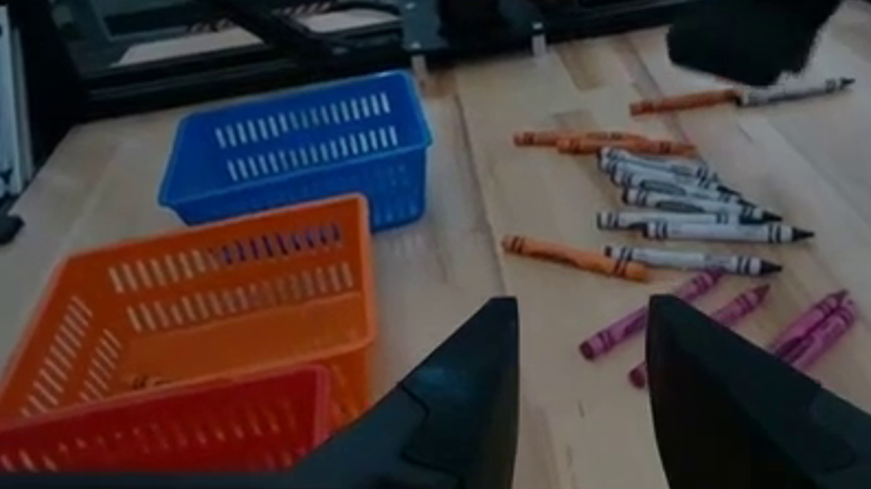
<question>With pixel rows counted downward from the top edge, which has the larger row number, the magenta crayon at <628, 327> or the orange crayon at <516, 244>?</question>
<answer>the magenta crayon</answer>
<question>If a level laser beam moves upward across the image from its bottom, which of the magenta crayon at <628, 327> or the orange crayon at <516, 244> does it cross first?</question>
<answer>the magenta crayon</answer>
